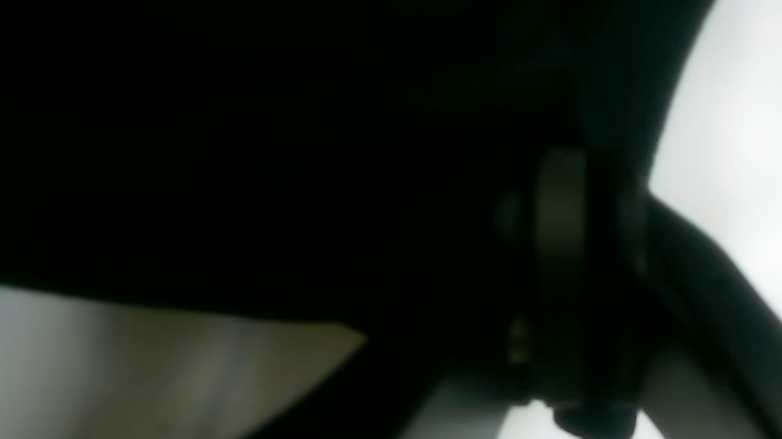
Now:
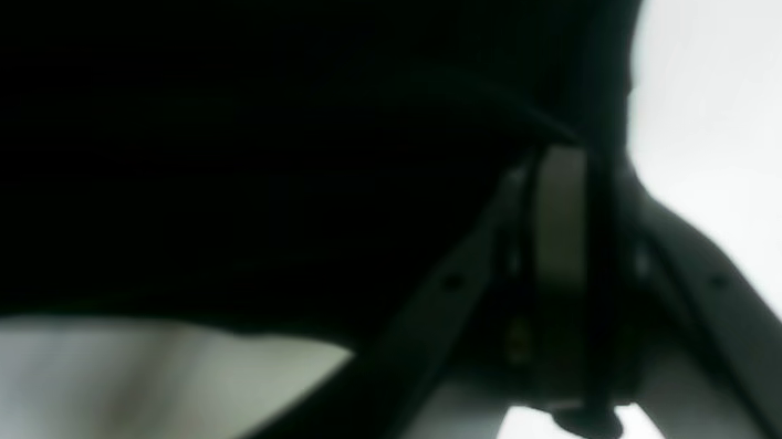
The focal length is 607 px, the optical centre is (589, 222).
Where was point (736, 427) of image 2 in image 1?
on the gripper
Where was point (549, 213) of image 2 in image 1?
on the gripper
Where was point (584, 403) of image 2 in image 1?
on the gripper
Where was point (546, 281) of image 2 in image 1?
moved
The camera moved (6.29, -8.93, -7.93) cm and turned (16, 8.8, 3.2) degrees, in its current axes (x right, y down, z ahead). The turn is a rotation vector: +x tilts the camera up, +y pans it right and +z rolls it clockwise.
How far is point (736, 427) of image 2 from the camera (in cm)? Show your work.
In image 1: it moves with the camera, so can't triangulate
Estimated depth ≈ 6.5 cm
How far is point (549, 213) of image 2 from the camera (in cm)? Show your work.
In image 1: it moves with the camera, so can't triangulate
Estimated depth ≈ 9.8 cm
